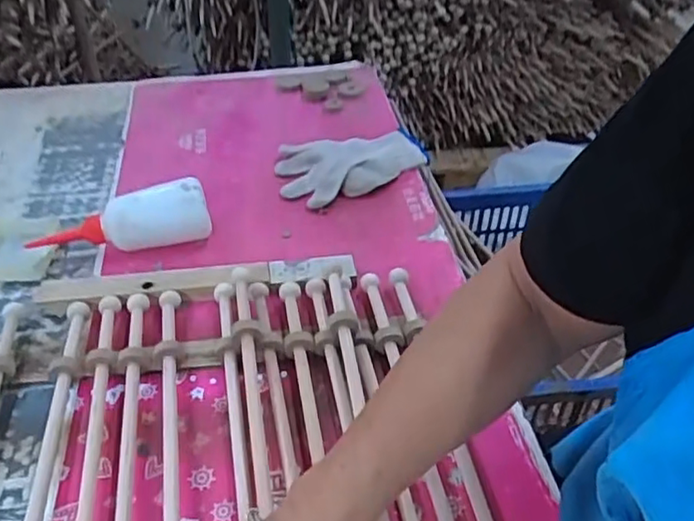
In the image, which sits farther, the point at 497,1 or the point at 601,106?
the point at 601,106

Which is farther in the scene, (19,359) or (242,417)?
(19,359)

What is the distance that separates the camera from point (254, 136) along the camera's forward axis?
0.784 metres

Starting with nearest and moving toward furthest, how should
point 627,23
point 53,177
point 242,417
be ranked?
point 242,417
point 53,177
point 627,23

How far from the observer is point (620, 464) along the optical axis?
0.849 feet

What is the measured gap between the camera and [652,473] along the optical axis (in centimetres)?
23.8

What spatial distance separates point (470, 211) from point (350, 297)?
2.021 ft

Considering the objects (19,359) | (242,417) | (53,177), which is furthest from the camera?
(53,177)

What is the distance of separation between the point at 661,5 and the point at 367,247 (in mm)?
1401

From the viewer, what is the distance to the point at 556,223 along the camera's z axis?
0.343 meters

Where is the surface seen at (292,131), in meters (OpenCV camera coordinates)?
(-0.067, -0.158, 0.772)

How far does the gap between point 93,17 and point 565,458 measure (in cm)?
172.8

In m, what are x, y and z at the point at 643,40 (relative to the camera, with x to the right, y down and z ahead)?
(0.765, -0.567, 1.622)

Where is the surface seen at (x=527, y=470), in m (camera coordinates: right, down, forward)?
(0.131, 0.152, 0.455)

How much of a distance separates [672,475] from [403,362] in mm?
197

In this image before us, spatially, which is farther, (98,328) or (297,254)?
(297,254)

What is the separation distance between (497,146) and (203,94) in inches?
38.36

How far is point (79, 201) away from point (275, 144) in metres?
0.233

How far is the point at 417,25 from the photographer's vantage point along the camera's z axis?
1.483 meters

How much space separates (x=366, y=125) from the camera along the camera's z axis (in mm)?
876

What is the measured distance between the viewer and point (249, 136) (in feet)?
2.582

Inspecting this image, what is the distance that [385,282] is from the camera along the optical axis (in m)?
0.577

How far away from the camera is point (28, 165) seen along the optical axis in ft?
2.457
